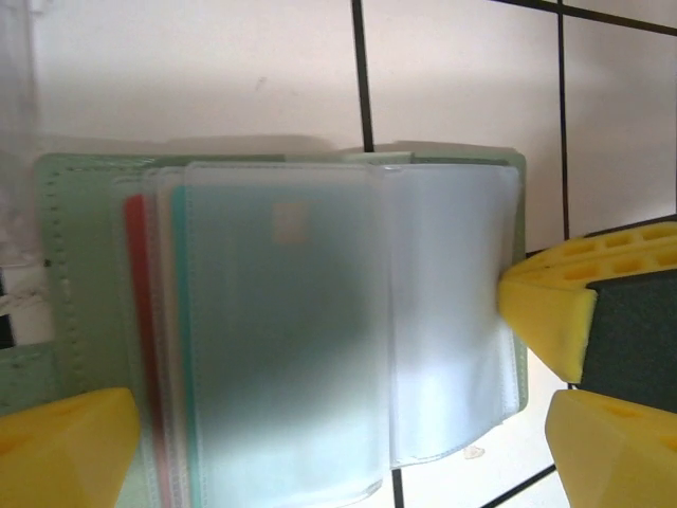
**Can you tell how far the teal card located at (279, 361) is from the camera in cm? Just the number.**
11.0

**distance camera the spot at pixel (459, 47)
(in cm) Just the number.**
14.7

**How far is the spot at pixel (321, 58) from me, looking through this camera in cm? Just the number.**
12.2

**How much larger is the depth of the spot at pixel (346, 472) than that of the spot at pixel (598, 430) in cm? Just the number.**
4.6

**What depth does the camera see the spot at pixel (340, 101) at in cm? Just the number.**
12.6

**quick q: the spot at pixel (37, 19) under 20 cm from the cam? Write 1 for yes and 0 for no.**
1

